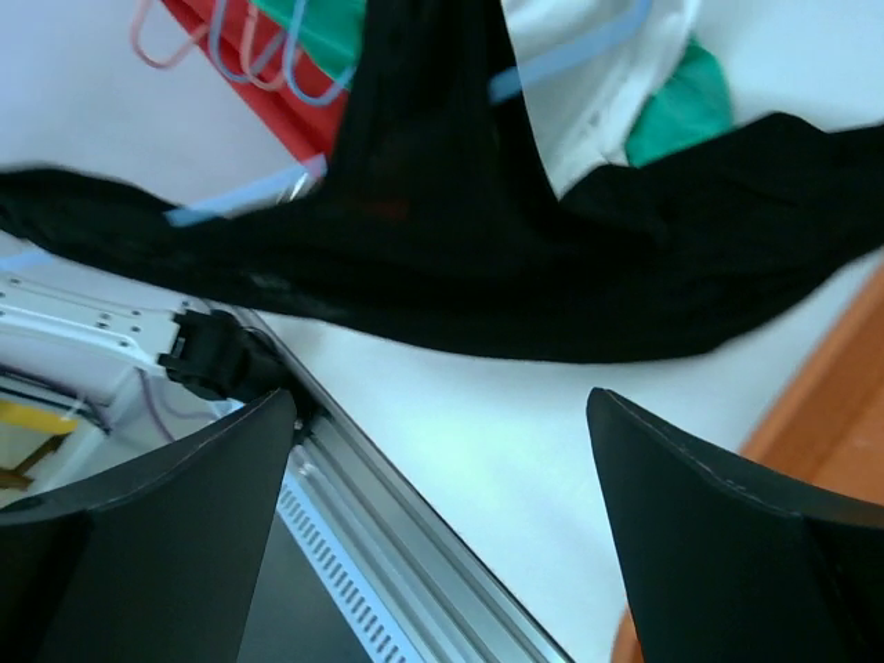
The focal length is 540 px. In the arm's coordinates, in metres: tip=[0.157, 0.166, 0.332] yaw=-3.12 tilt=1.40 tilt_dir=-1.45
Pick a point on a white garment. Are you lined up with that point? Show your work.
White garment: at (584, 111)
Going straight down, the gripper lands at: (656, 541)
Error right in the image ≈ 0.016 m (as if seen from straight overhead; perspective puts the point's pixel left of the landing spot)
Error up in the image ≈ 0.363 m
Image right, in the arm's axes = (cos(yaw), sin(yaw)) = (cos(-3.12), sin(-3.12)) = (-1.000, -0.022)
Image up, in the arm's axes = (-sin(yaw), cos(yaw)) = (0.022, -1.000)
Move = error right × image right + error up × image up = 0.016 × (-1.000, -0.022) + 0.363 × (0.022, -1.000) = (-0.008, -0.363) m
Goal = tip + move = (0.157, 0.166) + (-0.008, -0.363) = (0.149, -0.197) m
Distance to move = √((-0.008)² + (-0.363)²) = 0.363 m
Lined up (within 0.02 m)? 0.363 ≥ 0.02, so no
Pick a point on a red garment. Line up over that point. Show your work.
Red garment: at (305, 127)
Going straight down, the gripper lands at: (656, 541)
Error right in the image ≈ -0.212 m
Error up in the image ≈ 0.351 m
Image right, in the arm's axes = (cos(yaw), sin(yaw)) = (cos(-3.12), sin(-3.12)) = (-1.000, -0.022)
Image up, in the arm's axes = (-sin(yaw), cos(yaw)) = (0.022, -1.000)
Move = error right × image right + error up × image up = -0.212 × (-1.000, -0.022) + 0.351 × (0.022, -1.000) = (0.220, -0.346) m
Goal = tip + move = (0.157, 0.166) + (0.220, -0.346) = (0.377, -0.180) m
Distance to move = √(0.220² + (-0.346)²) = 0.410 m
Lined up before moving (within 0.02 m)? 0.410 ≥ 0.02, so no
